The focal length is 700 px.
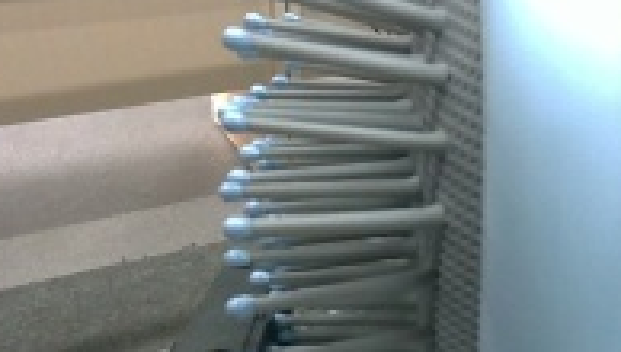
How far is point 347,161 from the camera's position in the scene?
89mm

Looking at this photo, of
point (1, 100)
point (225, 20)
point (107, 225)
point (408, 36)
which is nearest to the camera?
point (408, 36)

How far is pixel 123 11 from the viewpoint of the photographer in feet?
4.638

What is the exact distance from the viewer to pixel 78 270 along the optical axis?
1541 millimetres

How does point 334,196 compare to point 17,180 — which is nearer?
point 334,196

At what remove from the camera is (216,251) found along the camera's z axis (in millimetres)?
1612

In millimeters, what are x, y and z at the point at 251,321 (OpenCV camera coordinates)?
(-7, 19, 89)

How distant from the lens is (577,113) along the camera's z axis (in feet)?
0.207

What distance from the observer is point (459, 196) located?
7.2 cm

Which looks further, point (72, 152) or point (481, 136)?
point (72, 152)

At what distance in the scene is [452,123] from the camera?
74mm

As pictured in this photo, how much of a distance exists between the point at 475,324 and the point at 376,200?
22mm

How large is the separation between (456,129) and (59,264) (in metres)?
1.598

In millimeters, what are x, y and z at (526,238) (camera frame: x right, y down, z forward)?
(21, 6, 65)

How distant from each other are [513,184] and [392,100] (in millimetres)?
28

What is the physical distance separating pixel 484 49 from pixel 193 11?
1464 millimetres

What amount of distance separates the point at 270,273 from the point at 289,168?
14 mm

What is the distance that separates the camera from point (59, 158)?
1986 millimetres

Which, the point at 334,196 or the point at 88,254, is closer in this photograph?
the point at 334,196

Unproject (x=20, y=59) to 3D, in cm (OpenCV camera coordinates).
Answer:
(-53.3, -21.2, 136.5)

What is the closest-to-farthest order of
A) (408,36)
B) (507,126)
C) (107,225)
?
(507,126), (408,36), (107,225)

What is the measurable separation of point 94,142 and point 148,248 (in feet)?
1.882

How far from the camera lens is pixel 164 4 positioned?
4.732 ft
